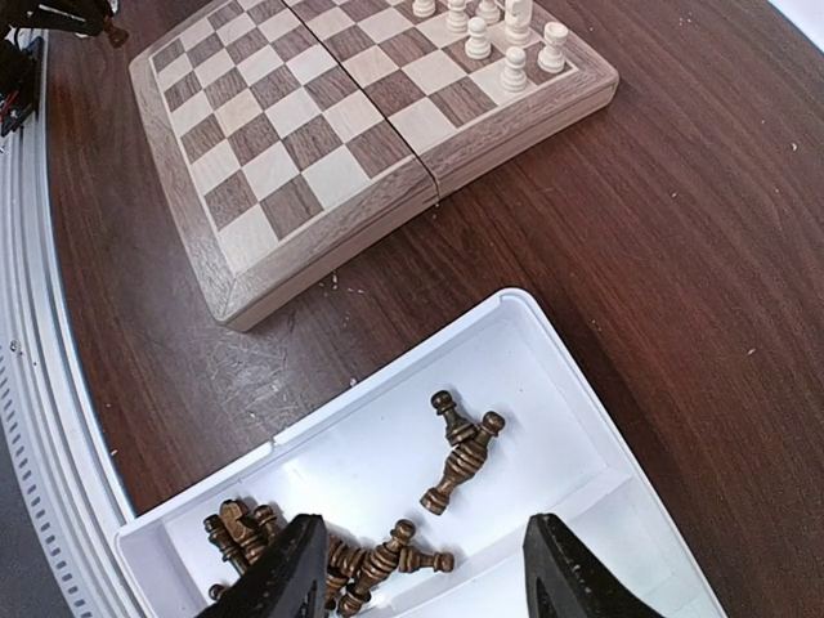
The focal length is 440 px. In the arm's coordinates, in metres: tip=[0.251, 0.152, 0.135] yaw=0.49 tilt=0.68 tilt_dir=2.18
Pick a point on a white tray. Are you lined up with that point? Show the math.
White tray: at (355, 464)
Spot straight below the gripper: (447, 479)
Gap right in the picture ≈ -0.048 m
Gap up in the picture ≈ 0.006 m
Picture right, in the arm's axes = (cos(yaw), sin(yaw)) = (cos(0.49), sin(0.49)) = (0.882, 0.471)
Picture up, in the arm's axes = (-sin(yaw), cos(yaw)) = (-0.471, 0.882)
Move = gap right · picture right + gap up · picture up = -0.048 · (0.882, 0.471) + 0.006 · (-0.471, 0.882) = (-0.045, -0.017) m
Goal = tip + move = (0.251, 0.152) + (-0.045, -0.017) = (0.206, 0.135) m
Length of the move = √((-0.045)² + (-0.017)²) = 0.048 m
Lined up (within 0.02 m)? 0.048 ≥ 0.02, so no
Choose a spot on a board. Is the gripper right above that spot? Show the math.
Board: at (310, 122)
Spot straight below the gripper: (447, 479)
Gap right in the picture ≈ -0.076 m
Gap up in the picture ≈ 0.200 m
Picture right, in the arm's axes = (cos(yaw), sin(yaw)) = (cos(0.49), sin(0.49)) = (0.882, 0.471)
Picture up, in the arm's axes = (-sin(yaw), cos(yaw)) = (-0.471, 0.882)
Move = gap right · picture right + gap up · picture up = -0.076 · (0.882, 0.471) + 0.200 · (-0.471, 0.882) = (-0.161, 0.141) m
Goal = tip + move = (0.251, 0.152) + (-0.161, 0.141) = (0.090, 0.293) m
Length of the move = √((-0.161)² + 0.141²) = 0.214 m
Lined up (within 0.02 m)? 0.214 ≥ 0.02, so no
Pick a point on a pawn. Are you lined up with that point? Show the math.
Pawn: at (513, 76)
Spot straight below the gripper: (447, 479)
Gap right in the picture ≈ 0.046 m
Gap up in the picture ≈ 0.214 m
Picture right, in the arm's axes = (cos(yaw), sin(yaw)) = (cos(0.49), sin(0.49)) = (0.882, 0.471)
Picture up, in the arm's axes = (-sin(yaw), cos(yaw)) = (-0.471, 0.882)
Move = gap right · picture right + gap up · picture up = 0.046 · (0.882, 0.471) + 0.214 · (-0.471, 0.882) = (-0.060, 0.210) m
Goal = tip + move = (0.251, 0.152) + (-0.060, 0.210) = (0.191, 0.362) m
Length of the move = √((-0.060)² + 0.210²) = 0.218 m
Lined up (within 0.02 m)? 0.218 ≥ 0.02, so no
